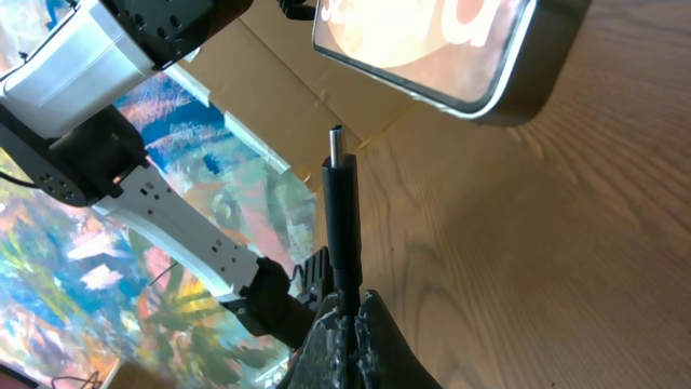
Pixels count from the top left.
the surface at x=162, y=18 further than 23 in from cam No
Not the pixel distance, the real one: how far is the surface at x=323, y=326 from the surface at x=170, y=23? ~10.4 in
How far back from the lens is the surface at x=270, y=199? ~42.2 in
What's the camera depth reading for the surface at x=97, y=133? ~14.2 in
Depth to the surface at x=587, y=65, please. ~20.3 in
